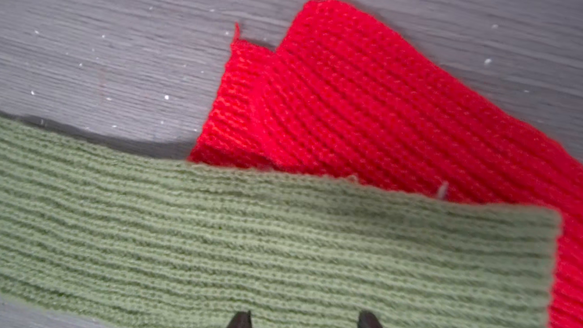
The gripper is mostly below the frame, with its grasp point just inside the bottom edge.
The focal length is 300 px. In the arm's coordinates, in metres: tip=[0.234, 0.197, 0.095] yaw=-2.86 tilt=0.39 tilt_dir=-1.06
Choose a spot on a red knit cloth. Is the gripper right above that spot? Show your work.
Red knit cloth: pixel (361, 93)
Spot straight below the gripper: (330, 234)
Error right in the image ≈ 0.016 m
Error up in the image ≈ 0.074 m
Image right, in the arm's axes = (cos(yaw), sin(yaw)) = (cos(-2.86), sin(-2.86)) = (-0.961, -0.278)
Image up, in the arm's axes = (-sin(yaw), cos(yaw)) = (0.278, -0.961)
Move = error right × image right + error up × image up = 0.016 × (-0.961, -0.278) + 0.074 × (0.278, -0.961) = (0.005, -0.076) m
New position = tip + move = (0.234, 0.197) + (0.005, -0.076) = (0.239, 0.121) m
Distance to move = √(0.005² + (-0.076)²) = 0.076 m
Lined up (within 0.02 m)? 0.076 ≥ 0.02, so no
